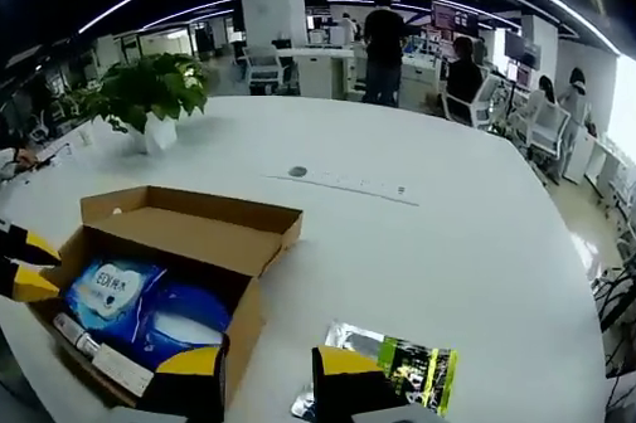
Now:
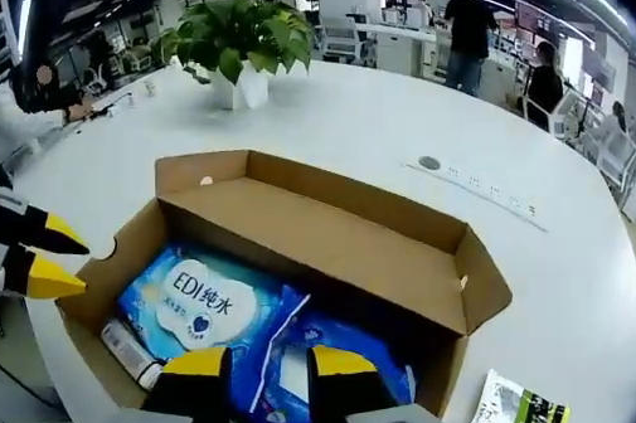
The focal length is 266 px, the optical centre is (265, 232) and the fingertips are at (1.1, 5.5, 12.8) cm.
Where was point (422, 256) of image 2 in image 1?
[259, 239]
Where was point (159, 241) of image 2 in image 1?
[87, 254]
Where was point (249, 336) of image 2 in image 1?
[133, 301]
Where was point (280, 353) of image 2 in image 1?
[154, 309]
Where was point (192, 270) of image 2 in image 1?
[107, 270]
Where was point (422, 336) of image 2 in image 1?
[233, 284]
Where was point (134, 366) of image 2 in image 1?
[73, 337]
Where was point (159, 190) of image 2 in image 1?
[84, 219]
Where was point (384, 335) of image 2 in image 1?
[214, 289]
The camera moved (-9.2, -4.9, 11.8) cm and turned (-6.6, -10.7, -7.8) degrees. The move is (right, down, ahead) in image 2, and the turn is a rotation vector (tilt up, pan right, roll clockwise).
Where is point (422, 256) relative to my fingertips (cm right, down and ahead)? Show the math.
Same point in image 1: (259, 239)
Lens distortion: too large to triangulate
Estimated depth ≈ 22.5 cm
Right of the camera ≈ 15.2 cm
Down from the camera ≈ 2.3 cm
From the fingertips = (right, down, depth) - fingertips = (15.2, 2.3, 22.5) - (1.1, 5.5, 12.8) = (14.1, -3.2, 9.7) cm
Would the fingertips close on that exact spot? no
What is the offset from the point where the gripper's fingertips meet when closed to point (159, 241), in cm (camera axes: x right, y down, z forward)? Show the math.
Same point in image 1: (87, 254)
Lens distortion: large, but it has little effect on this depth
Without the rotation = (87, 254) rotated by (6.6, 10.7, 7.8) degrees = (152, 204)
Parallax in y = 204 - 241 = -37 px
Pixels from centre = 204 - 232 = -28 px
Depth = (focal length * move down - pixels from centre * move ahead) / parallax = (266 * (-4.9) - (-28) * 11.8) / (-37) = (-1303.4 - (-330.4)) / (-37) = -973 / (-37) = 26.3 cm
Right of the camera ≈ -11.1 cm
Down from the camera ≈ 0.9 cm
From the fingertips = (right, down, depth) - fingertips = (-11.1, 0.9, 26.3) - (1.1, 5.5, 12.8) = (-12.2, -4.6, 13.5) cm
Would the fingertips close on that exact spot? no
